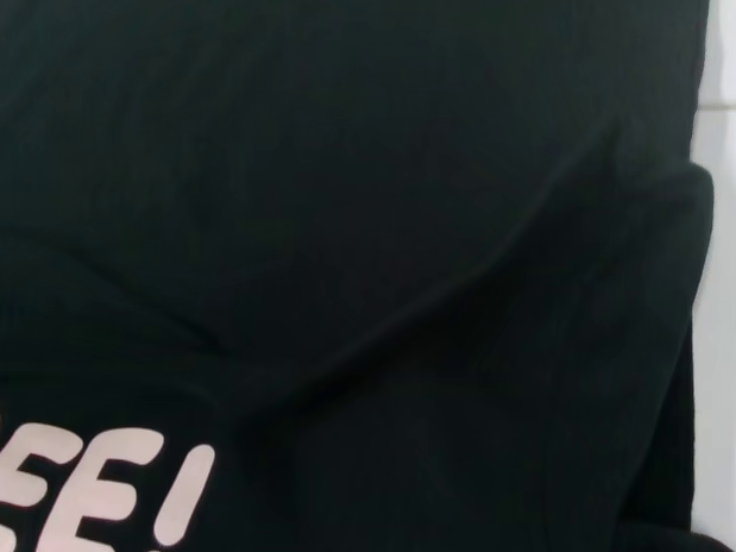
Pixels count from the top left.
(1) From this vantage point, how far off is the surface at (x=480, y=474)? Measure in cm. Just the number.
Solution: 23.5
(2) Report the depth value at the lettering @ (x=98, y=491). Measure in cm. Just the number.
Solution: 27.5
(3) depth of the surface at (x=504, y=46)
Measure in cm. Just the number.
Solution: 34.6
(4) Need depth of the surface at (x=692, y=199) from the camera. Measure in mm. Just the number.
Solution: 267
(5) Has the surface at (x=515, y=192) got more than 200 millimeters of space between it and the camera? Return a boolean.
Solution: True
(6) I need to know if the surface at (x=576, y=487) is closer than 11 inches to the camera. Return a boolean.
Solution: True
